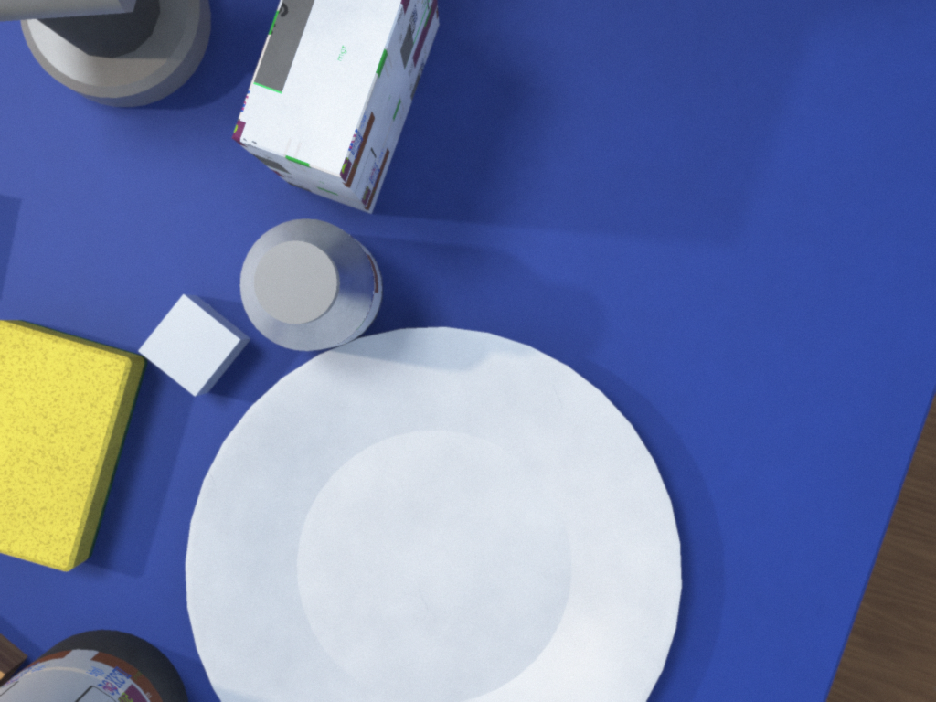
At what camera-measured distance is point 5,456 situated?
2.001 feet

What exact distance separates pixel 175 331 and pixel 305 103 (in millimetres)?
168

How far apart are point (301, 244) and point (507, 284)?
143mm

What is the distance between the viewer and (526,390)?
62.9cm

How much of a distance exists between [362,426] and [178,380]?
8.2 cm

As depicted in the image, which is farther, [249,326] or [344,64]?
[249,326]

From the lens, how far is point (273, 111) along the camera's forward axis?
479 millimetres

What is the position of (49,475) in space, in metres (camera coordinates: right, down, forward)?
(-0.175, 0.052, 0.610)

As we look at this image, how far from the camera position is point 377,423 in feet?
2.09

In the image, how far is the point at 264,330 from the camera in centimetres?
55.8

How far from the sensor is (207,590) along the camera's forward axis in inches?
24.62

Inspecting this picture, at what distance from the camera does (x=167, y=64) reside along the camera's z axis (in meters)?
0.61

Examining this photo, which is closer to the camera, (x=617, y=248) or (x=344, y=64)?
(x=344, y=64)

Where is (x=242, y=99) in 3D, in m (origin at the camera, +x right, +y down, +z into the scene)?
(-0.099, -0.111, 0.642)

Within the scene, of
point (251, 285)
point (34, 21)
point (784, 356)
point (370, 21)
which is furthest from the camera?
point (784, 356)

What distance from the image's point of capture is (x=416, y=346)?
2.045 ft

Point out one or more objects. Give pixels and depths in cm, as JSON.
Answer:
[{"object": "block", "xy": [194, 345], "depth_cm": 61.3}, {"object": "bottle", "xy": [311, 285], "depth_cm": 52.5}]

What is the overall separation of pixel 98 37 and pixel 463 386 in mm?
208
